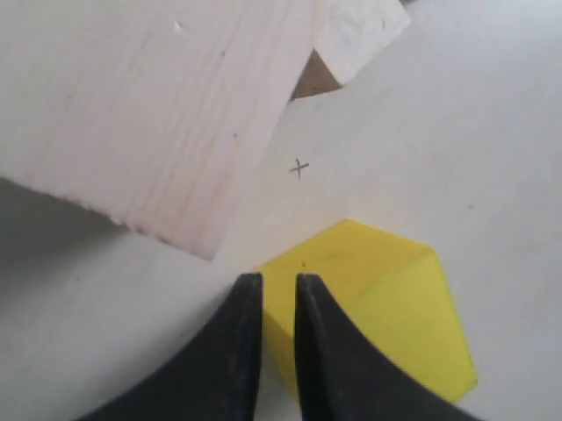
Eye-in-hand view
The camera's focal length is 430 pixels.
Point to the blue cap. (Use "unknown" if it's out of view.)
unknown
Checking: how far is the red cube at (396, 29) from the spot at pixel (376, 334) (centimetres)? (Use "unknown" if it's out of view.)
unknown
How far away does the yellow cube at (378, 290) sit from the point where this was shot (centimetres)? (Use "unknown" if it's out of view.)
14.6 cm
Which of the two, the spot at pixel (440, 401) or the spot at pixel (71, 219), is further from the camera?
the spot at pixel (71, 219)
